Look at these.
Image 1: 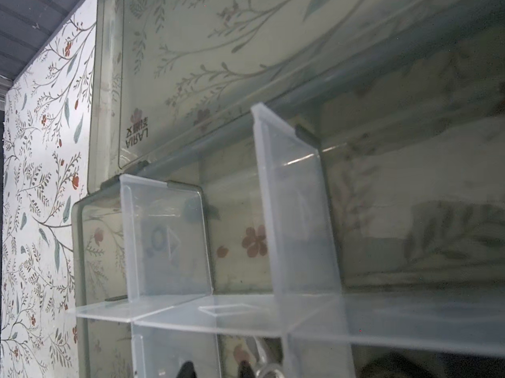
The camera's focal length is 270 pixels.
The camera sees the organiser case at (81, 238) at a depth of 17.9 centimeters.
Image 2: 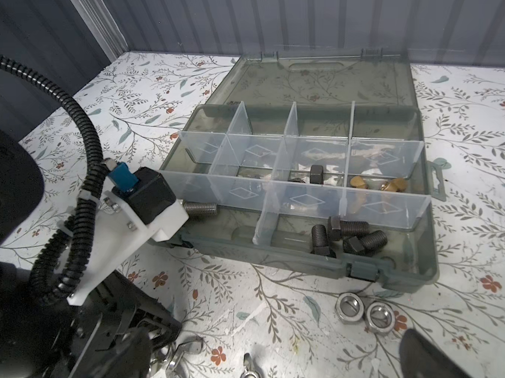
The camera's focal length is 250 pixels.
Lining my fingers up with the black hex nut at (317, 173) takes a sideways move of 5.2 centimeters to the right.
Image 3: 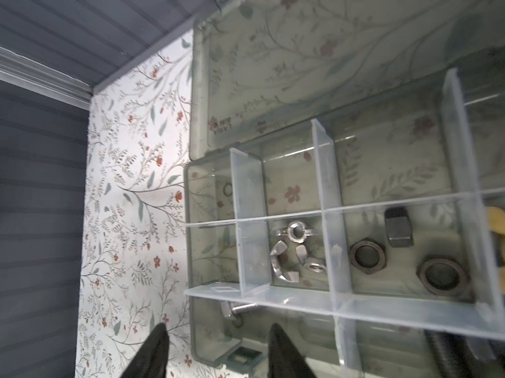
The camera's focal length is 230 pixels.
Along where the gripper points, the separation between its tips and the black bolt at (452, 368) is 2.3 centimeters.
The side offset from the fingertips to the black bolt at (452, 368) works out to 14.7 centimeters to the right.
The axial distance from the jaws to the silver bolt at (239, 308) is 11.0 centimeters.
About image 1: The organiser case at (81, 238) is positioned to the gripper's left.
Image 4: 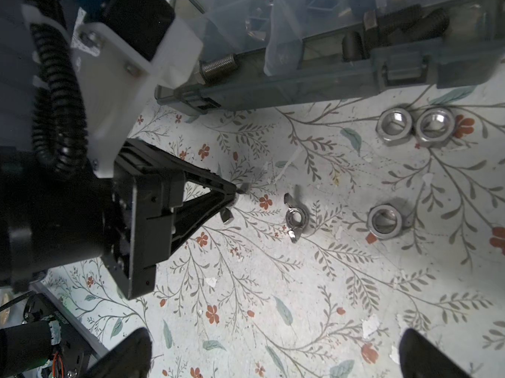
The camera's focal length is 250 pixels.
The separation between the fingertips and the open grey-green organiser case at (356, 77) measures 16.1 centimeters.
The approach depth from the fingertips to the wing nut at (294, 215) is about 13.5 centimeters.
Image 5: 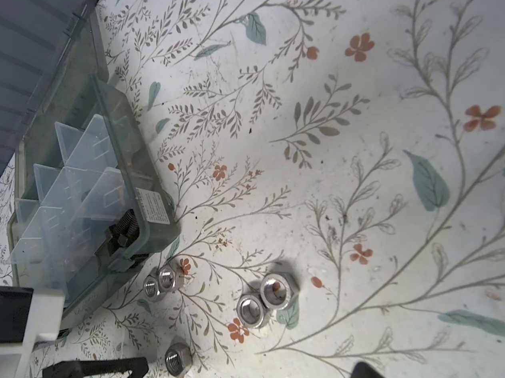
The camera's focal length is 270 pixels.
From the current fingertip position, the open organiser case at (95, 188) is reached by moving 10.8 centimeters to the left, 0.3 centimeters up and 17.4 centimeters forward.
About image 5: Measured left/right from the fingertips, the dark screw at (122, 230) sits 9.8 centimeters to the left.
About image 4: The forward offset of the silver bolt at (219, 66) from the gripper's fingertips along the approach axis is 24.7 centimeters.
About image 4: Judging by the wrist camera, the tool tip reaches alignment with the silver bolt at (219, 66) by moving up.
